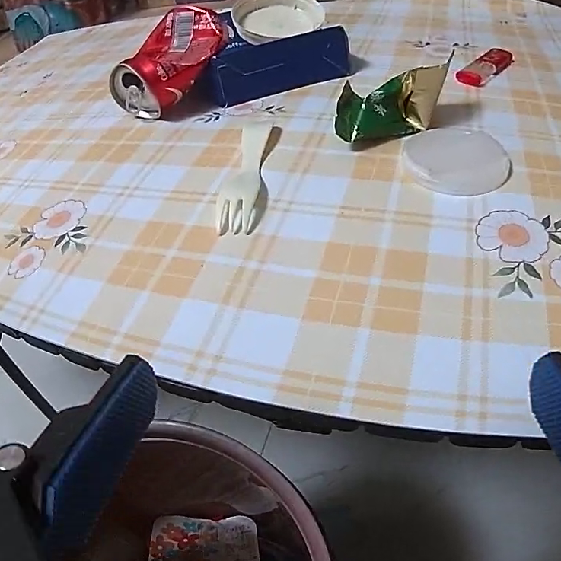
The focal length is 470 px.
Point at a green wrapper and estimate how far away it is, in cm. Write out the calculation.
Position in the image: (401, 107)
Edge pixels: (388, 81), (399, 135)
Size in the image = √((399 - 388)² + (135 - 81)²) = 55 px
Physical size ≈ 3.7 cm
Distance = focal length × physical size / size in the image = 470 × 3.7 / 55 = 31.6 cm
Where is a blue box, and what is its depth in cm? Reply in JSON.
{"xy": [244, 73], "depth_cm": 34.7}
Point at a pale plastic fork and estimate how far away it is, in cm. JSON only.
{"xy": [240, 193], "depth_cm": 26.3}
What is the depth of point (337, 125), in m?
0.294
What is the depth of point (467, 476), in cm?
58.4
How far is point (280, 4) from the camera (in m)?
0.447
